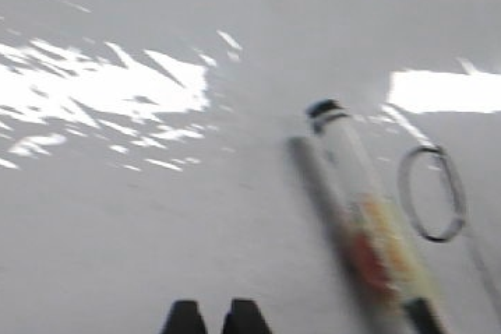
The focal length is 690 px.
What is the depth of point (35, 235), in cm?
22.2
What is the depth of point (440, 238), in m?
0.31
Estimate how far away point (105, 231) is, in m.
0.23
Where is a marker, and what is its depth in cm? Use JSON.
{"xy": [388, 262], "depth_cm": 25.6}
